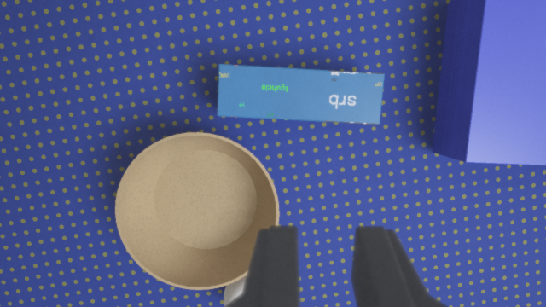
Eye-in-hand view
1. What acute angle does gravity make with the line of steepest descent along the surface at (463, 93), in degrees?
0 deg
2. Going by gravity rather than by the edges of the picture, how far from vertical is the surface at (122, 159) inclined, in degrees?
90 deg
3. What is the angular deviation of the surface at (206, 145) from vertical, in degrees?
32 deg
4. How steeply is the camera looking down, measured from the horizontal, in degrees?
82 deg
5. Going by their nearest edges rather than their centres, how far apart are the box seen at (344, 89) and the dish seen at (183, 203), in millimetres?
14 millimetres
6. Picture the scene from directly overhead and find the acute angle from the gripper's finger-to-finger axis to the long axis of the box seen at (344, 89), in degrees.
4 deg
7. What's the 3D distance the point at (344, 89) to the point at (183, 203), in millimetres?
163 millimetres
